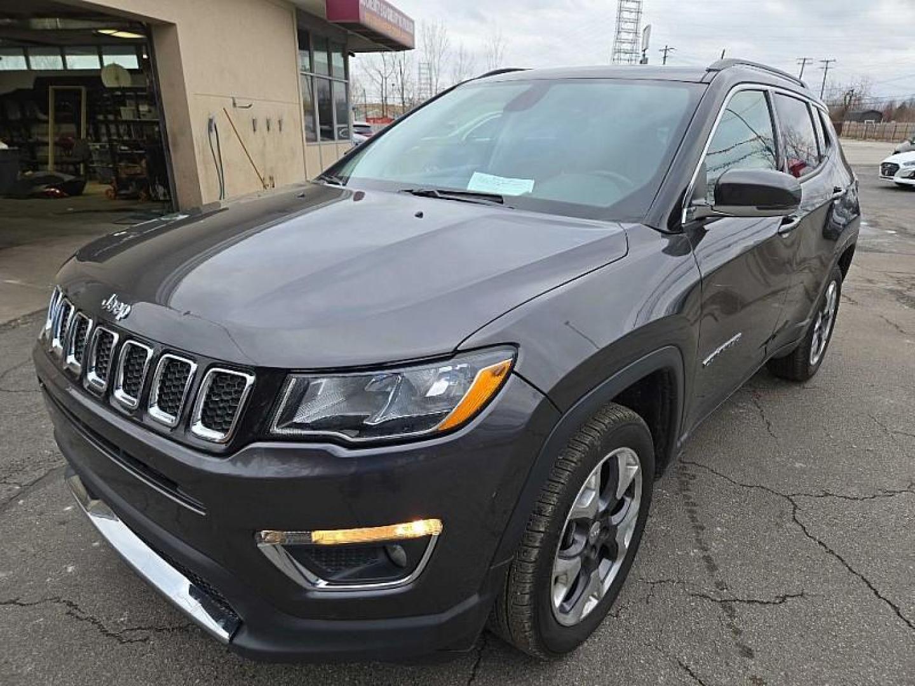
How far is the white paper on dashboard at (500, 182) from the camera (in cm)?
254.7
